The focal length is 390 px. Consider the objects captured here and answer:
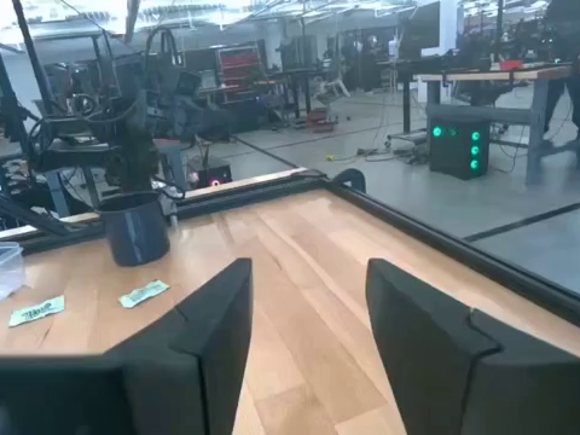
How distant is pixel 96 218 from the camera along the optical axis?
0.761 m

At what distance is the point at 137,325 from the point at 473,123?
3.606 meters

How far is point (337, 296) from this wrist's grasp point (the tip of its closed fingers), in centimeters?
35.2

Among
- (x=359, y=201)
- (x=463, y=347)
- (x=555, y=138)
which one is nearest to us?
(x=463, y=347)

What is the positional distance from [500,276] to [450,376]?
0.427m

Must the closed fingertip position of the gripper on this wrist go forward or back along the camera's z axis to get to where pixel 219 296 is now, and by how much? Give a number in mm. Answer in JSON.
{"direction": "back", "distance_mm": 30}

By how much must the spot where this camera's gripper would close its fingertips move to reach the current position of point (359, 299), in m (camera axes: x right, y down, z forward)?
(0.069, 0.072, 0.332)

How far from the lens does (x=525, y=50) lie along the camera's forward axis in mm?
3317

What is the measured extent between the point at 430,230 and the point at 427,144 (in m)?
3.656

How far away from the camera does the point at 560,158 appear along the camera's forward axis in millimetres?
3709

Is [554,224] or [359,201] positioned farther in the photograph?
[554,224]

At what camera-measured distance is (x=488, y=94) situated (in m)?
3.533

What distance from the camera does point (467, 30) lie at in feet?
11.618

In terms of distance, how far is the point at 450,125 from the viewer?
357.9cm

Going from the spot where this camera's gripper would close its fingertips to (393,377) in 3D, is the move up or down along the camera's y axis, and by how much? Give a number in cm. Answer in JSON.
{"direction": "down", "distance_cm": 1.7}

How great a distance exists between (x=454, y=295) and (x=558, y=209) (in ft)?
9.739

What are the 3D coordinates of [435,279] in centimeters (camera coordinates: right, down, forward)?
(16.9, 7.3, 46.3)

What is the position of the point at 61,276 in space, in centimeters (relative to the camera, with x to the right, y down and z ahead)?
(-34.1, 8.7, 57.3)

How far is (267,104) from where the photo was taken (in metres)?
4.849

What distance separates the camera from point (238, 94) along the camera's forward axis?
4714 millimetres

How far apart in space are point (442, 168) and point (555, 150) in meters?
0.972

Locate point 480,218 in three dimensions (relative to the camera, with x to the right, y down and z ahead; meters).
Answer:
(1.357, 0.005, 2.844)

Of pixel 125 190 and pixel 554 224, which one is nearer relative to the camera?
pixel 125 190

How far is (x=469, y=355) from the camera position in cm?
6.1

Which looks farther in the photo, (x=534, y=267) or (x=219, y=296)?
(x=534, y=267)

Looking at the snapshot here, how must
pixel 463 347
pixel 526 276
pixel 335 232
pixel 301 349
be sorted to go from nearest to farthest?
pixel 463 347 < pixel 301 349 < pixel 526 276 < pixel 335 232

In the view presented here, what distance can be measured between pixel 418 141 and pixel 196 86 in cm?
395.4
